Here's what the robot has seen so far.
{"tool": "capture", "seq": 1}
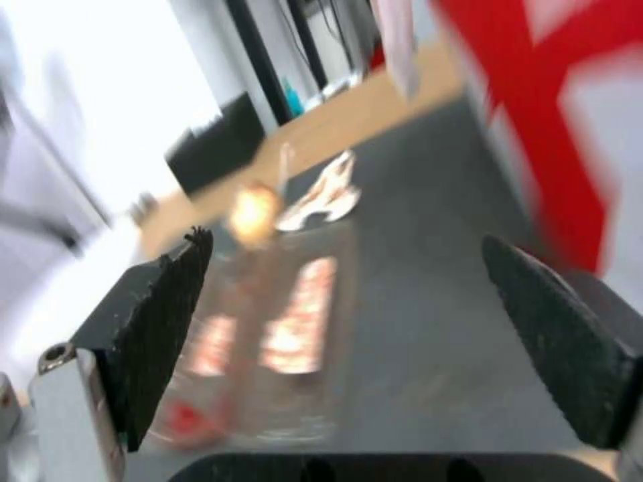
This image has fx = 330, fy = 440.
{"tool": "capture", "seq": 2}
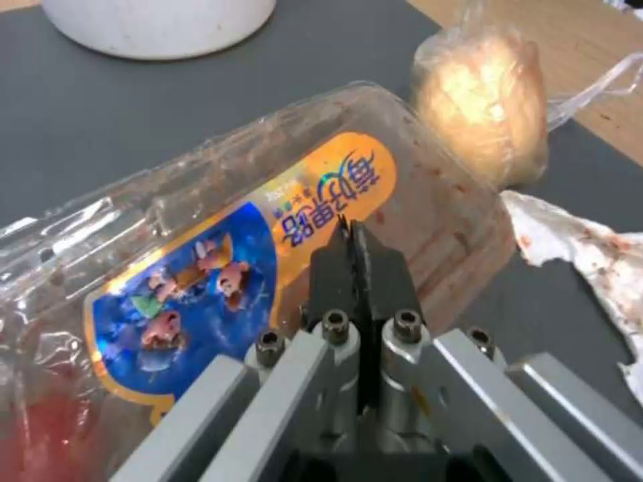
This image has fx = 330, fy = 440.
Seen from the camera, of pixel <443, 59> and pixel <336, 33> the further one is pixel <336, 33>.
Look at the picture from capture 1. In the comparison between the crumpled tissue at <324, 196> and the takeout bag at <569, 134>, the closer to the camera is the takeout bag.
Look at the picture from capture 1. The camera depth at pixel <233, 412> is 31.6 centimeters.
